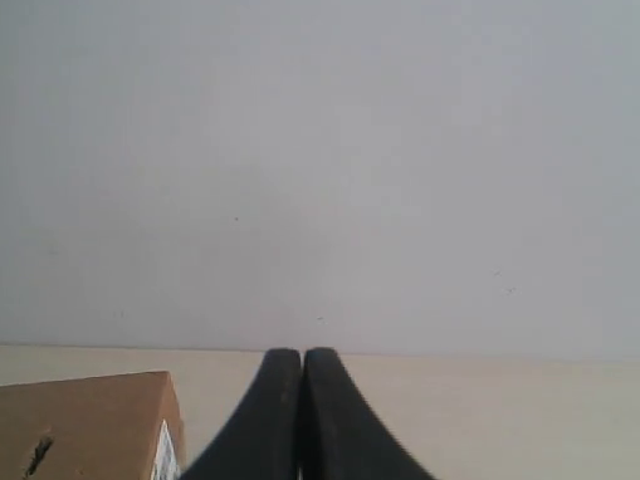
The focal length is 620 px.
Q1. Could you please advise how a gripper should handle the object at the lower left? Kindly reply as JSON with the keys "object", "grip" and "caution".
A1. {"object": "brown cardboard box", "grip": "hold it by opposite sides with gentle, even pressure", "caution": "avoid squeezing hard enough to crush the cardboard"}

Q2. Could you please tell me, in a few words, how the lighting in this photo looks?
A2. Rather dim and soft.

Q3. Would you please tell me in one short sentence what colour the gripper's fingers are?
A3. The gripper's fingers are black.

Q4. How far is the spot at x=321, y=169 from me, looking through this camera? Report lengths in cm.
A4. Approx. 66.8 cm

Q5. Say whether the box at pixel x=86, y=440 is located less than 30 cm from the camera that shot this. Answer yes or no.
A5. No

